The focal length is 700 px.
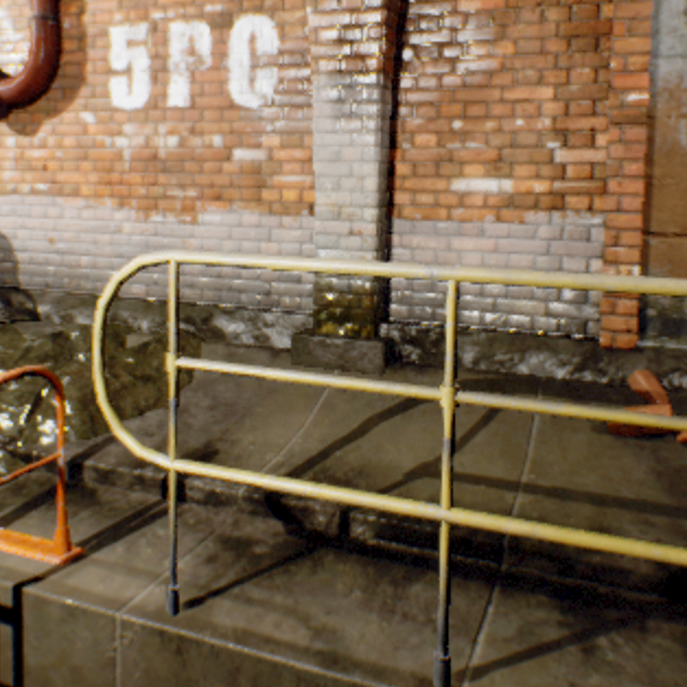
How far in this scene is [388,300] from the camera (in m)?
4.56

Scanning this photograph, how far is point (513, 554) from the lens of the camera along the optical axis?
3.04 metres

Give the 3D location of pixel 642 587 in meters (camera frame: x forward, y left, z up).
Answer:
(2.87, -1.17, -0.92)

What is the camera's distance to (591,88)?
12.6ft

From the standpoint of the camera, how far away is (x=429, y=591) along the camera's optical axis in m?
2.89

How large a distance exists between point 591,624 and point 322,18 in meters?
3.48

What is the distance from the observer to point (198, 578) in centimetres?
297

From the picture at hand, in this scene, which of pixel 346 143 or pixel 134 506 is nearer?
pixel 134 506

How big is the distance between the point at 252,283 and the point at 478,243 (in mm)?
1617

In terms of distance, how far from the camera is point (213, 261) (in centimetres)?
239

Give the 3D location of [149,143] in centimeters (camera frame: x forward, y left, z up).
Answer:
(501, 141, 149)

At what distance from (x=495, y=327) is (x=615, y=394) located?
80cm

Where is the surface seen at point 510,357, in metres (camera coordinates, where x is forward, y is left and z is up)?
(4.24, -1.01, -0.06)

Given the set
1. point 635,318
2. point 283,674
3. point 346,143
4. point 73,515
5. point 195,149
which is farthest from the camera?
point 195,149

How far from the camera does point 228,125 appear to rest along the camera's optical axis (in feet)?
15.6

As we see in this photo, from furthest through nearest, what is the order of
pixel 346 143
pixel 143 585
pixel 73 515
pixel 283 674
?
pixel 346 143, pixel 73 515, pixel 143 585, pixel 283 674

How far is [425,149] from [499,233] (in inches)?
27.6

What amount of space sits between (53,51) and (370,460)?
383 cm

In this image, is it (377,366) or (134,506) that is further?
(377,366)

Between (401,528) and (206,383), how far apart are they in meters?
1.87

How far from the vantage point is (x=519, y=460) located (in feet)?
12.1

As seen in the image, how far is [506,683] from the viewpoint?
2.39 m

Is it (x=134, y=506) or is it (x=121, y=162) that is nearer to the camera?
(x=134, y=506)
